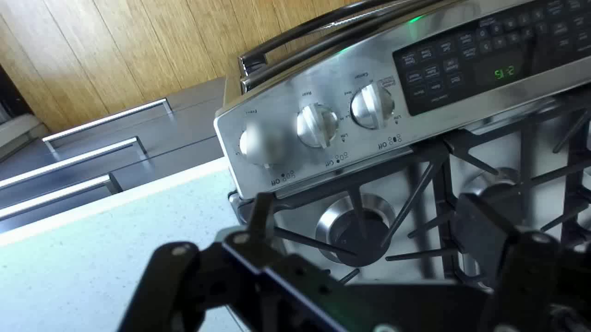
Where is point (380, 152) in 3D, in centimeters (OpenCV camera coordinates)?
(10.4, -1.8, 42.5)

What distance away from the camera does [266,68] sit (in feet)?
1.71

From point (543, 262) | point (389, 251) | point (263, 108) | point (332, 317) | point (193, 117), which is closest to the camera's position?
point (332, 317)

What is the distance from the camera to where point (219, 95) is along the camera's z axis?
967mm

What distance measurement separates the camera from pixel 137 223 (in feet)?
1.44

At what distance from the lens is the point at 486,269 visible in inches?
5.27

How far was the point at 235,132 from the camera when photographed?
0.41m

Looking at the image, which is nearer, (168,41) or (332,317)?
(332,317)

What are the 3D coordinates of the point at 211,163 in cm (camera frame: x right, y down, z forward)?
(-11.3, -0.5, 44.1)

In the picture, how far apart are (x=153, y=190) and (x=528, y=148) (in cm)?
49.8

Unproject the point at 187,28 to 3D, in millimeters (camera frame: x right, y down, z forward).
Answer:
(-385, -486, 1183)

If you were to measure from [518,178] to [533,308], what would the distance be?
48.9 cm

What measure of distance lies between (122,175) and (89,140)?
402mm

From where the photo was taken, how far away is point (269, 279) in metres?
0.09

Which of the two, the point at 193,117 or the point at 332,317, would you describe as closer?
the point at 332,317

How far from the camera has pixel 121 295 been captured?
1.585 ft

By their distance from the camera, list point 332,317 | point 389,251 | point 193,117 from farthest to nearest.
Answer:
point 193,117 > point 389,251 > point 332,317

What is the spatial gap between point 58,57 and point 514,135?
134.4cm

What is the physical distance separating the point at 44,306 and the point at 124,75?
0.95 m

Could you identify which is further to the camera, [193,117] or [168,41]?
[168,41]

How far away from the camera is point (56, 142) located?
90.8 cm

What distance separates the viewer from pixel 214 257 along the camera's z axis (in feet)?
0.37

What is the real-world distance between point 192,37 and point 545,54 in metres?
1.08
